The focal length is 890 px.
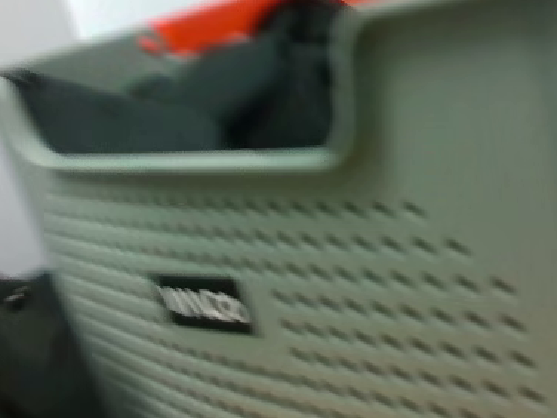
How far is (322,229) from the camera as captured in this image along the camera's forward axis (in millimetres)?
255

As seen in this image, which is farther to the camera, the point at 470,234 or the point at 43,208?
the point at 43,208

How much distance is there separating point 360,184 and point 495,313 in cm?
4.8

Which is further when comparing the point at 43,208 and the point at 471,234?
the point at 43,208

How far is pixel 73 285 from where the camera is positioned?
1.343ft

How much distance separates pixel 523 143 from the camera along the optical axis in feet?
0.66

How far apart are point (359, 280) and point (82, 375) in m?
0.33

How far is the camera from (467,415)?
9.89 inches

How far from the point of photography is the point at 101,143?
0.35 meters

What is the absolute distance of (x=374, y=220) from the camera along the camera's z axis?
24.0 centimetres

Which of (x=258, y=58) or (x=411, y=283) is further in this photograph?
(x=258, y=58)

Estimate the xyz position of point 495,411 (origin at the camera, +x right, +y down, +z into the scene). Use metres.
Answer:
(0.059, 0.054, 0.244)

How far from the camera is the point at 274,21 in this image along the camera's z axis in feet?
1.72

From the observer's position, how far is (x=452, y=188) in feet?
0.72

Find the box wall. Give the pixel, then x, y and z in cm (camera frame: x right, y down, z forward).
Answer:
[430,266], at (4.0, 1.5, 23.5)

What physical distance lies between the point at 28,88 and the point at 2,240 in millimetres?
421

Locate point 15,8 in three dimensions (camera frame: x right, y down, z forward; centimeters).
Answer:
(-22.7, -17.4, 77.8)

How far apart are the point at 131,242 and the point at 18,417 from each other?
0.679 feet
